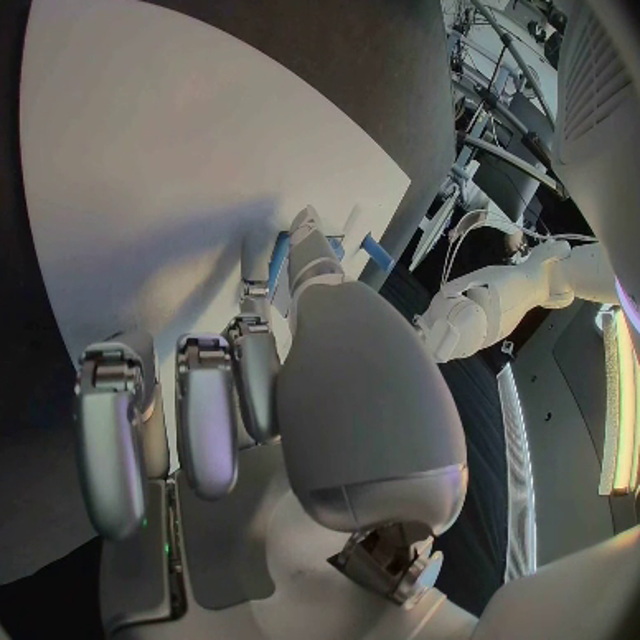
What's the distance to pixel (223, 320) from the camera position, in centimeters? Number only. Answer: 15.0
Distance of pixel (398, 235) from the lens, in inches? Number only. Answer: 17.9
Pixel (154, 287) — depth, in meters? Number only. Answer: 0.087
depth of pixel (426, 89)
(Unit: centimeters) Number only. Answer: 18.0
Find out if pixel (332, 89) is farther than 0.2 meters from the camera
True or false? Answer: false
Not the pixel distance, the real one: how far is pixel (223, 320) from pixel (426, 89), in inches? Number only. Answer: 11.0
